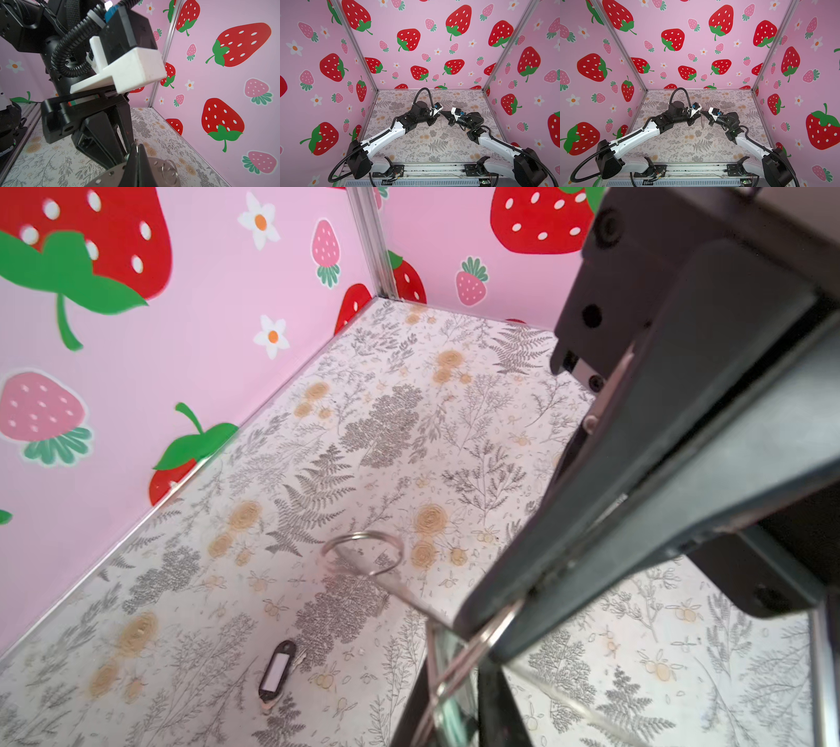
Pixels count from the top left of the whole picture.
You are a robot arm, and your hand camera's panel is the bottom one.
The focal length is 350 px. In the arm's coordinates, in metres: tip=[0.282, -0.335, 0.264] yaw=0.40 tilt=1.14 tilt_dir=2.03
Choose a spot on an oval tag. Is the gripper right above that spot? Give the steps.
Oval tag: pixel (277, 673)
Going straight down, the gripper lands at: (498, 738)
Offset right in the image ≈ -0.207 m
Offset up in the image ≈ 0.048 m
Image right, in the arm's axes = (cos(yaw), sin(yaw)) = (cos(0.40), sin(0.40)) = (0.921, 0.389)
Image up, in the arm's axes = (-sin(yaw), cos(yaw)) = (-0.389, 0.921)
Move = offset right × image right + offset up × image up = -0.207 × (0.921, 0.389) + 0.048 × (-0.389, 0.921) = (-0.209, -0.036) m
Target = tip + move = (0.282, -0.335) + (-0.209, -0.036) = (0.073, -0.371) m
Length of the move = √((-0.209)² + (-0.036)²) = 0.212 m
Lined up (within 0.02 m)? 0.212 ≥ 0.02, so no
